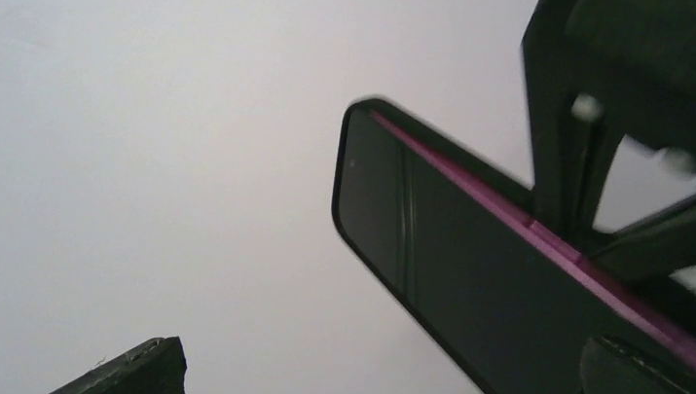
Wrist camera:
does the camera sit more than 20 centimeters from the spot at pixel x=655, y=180 yes
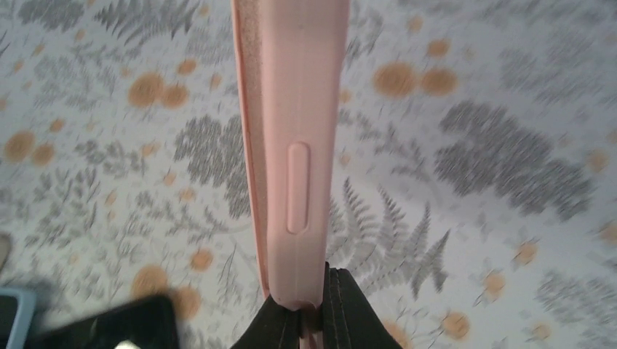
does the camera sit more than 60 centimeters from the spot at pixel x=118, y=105 no
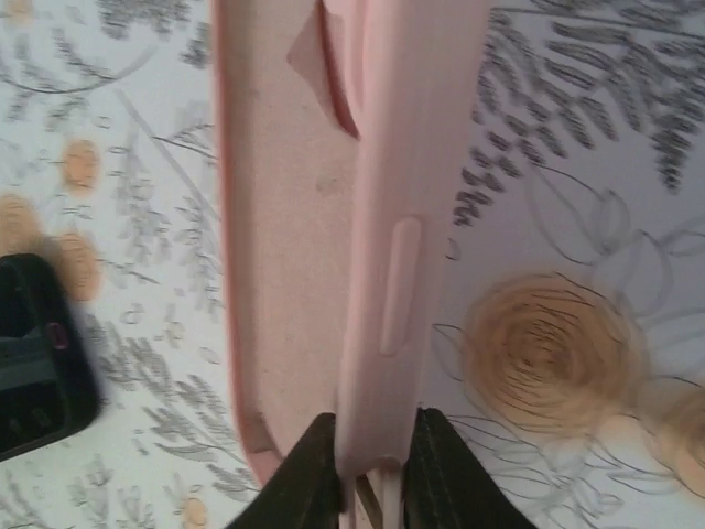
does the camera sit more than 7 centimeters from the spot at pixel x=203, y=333 yes
